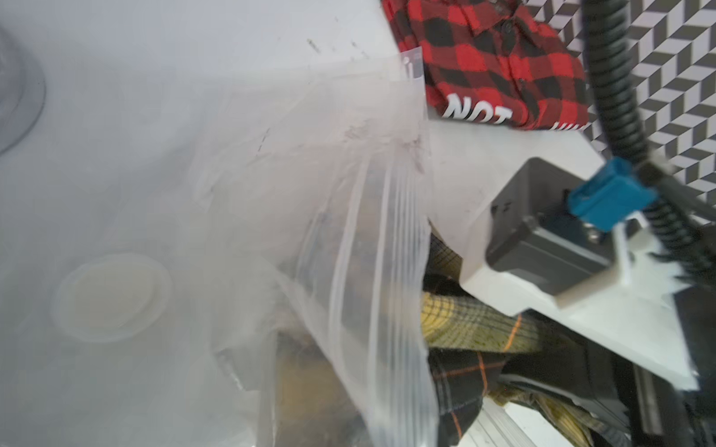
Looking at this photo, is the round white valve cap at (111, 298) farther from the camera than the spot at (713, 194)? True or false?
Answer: false
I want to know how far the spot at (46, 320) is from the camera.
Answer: 21.8 centimetres
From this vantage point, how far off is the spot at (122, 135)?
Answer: 26.8 centimetres
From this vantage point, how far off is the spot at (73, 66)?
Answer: 27.7 centimetres
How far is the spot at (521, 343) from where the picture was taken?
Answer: 13.7 centimetres
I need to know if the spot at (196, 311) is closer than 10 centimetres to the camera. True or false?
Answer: false
